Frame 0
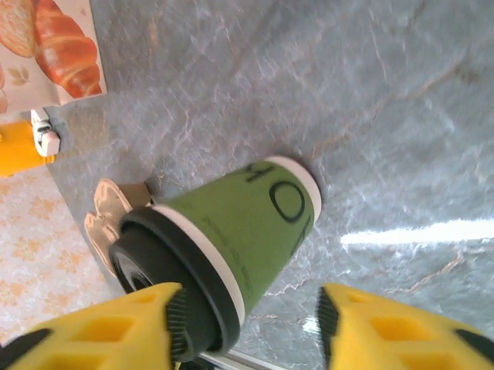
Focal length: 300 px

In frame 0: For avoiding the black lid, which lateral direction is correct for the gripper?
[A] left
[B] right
[B]

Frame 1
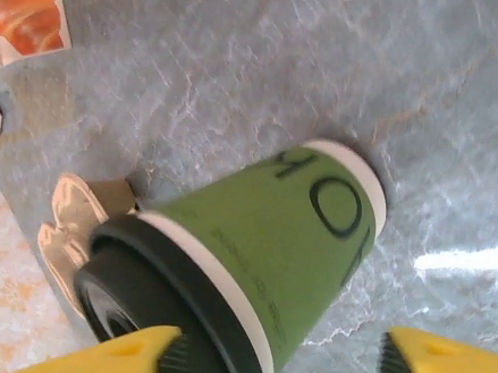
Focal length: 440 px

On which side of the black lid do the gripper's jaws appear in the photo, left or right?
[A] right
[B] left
[A]

